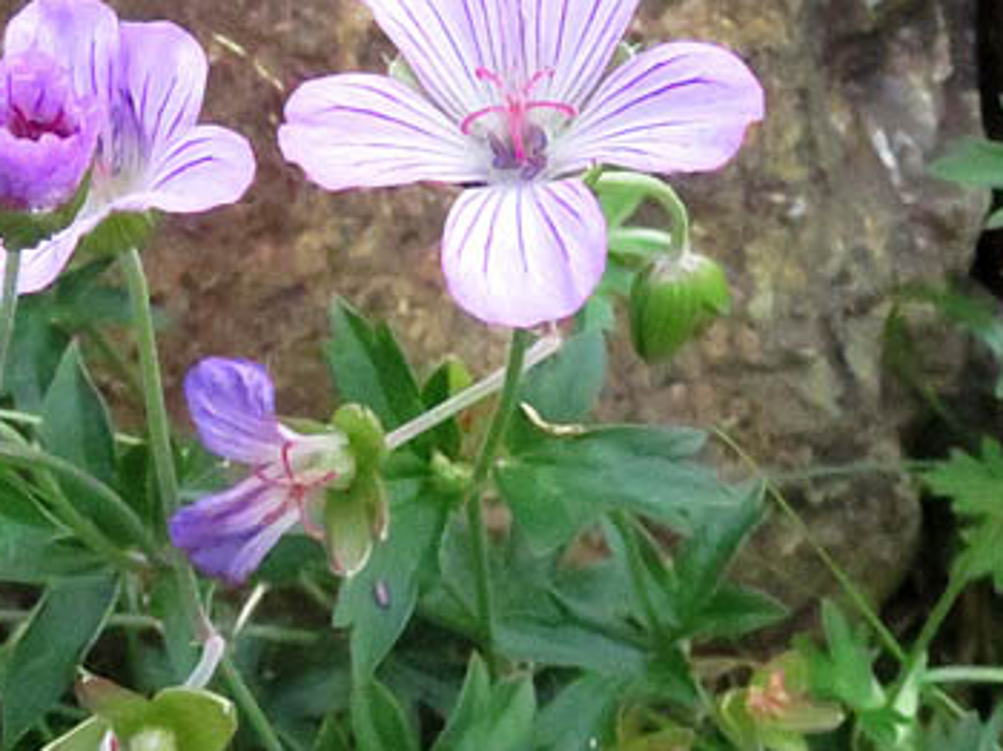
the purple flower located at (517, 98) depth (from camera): 0.208 m.
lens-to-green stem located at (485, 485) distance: 0.229 m.
